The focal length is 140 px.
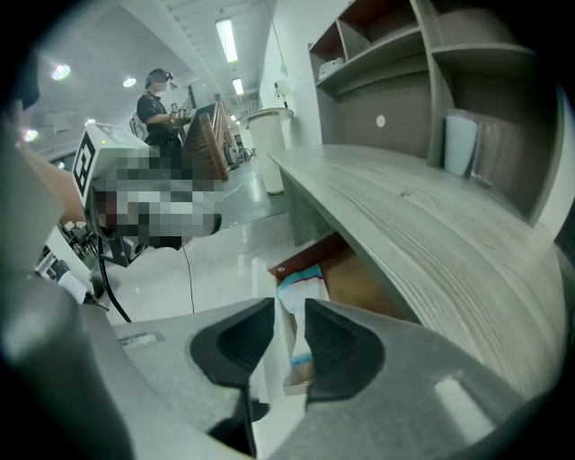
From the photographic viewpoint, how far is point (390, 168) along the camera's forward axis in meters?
0.21

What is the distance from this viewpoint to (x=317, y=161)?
31.7 centimetres

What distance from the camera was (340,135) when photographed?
0.65 meters

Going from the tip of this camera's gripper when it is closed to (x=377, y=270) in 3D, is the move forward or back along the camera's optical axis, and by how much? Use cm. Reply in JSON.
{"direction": "back", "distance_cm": 3.5}

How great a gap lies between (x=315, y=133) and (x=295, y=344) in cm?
125.8

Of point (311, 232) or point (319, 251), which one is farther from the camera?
point (311, 232)

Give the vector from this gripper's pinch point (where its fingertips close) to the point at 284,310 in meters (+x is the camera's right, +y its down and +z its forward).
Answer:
(-0.001, 0.072, 0.088)

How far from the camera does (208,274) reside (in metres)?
1.03

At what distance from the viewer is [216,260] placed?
1.14 metres

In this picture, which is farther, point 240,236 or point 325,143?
point 240,236

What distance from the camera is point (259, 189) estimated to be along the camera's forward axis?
1552mm

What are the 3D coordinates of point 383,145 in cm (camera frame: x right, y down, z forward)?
(38.6, -35.3, 43.4)

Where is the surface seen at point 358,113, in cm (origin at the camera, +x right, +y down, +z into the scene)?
(33.0, -56.2, 48.4)

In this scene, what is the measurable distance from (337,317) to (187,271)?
1459 mm

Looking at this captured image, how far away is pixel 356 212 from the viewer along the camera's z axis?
11.6 centimetres

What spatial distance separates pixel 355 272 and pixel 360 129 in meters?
0.68

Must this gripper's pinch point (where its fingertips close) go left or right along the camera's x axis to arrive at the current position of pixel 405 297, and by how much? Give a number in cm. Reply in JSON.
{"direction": "right", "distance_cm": 6.6}

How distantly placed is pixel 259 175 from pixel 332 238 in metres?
2.13

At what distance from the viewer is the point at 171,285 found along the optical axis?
0.98 meters

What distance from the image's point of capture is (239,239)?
3.462 feet

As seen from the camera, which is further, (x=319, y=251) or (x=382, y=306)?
(x=319, y=251)

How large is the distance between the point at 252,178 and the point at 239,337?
7.238 ft

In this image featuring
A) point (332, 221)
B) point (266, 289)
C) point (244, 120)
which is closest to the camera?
point (332, 221)

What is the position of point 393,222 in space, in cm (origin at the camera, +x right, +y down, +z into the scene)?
(8.6, -0.7, 9.6)

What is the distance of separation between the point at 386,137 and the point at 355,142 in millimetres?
205

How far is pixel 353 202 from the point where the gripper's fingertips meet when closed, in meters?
0.11

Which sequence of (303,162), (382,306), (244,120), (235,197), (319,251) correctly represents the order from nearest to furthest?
1. (382,306)
2. (319,251)
3. (303,162)
4. (244,120)
5. (235,197)
